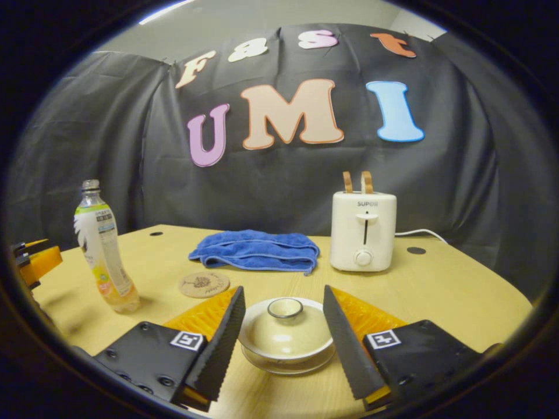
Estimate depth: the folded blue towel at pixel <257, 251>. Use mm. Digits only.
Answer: 415
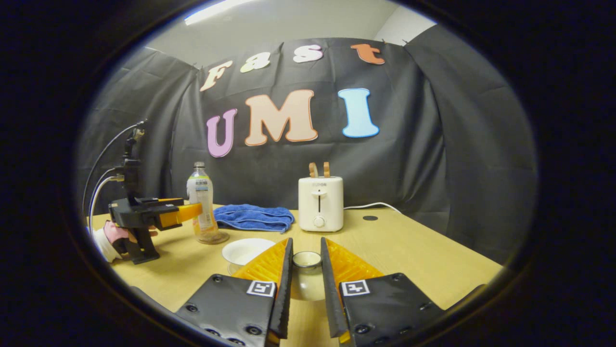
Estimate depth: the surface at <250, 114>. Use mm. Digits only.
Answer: 824
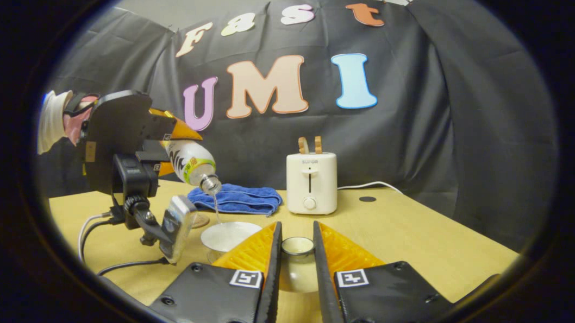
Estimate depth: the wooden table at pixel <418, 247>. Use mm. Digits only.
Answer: 198
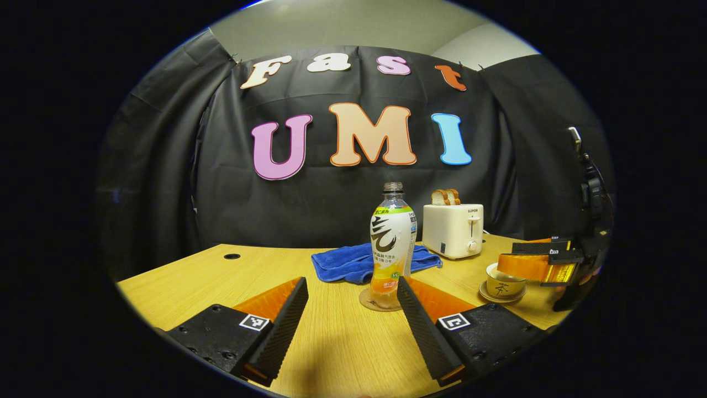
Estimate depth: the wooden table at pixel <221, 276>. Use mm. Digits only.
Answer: 287
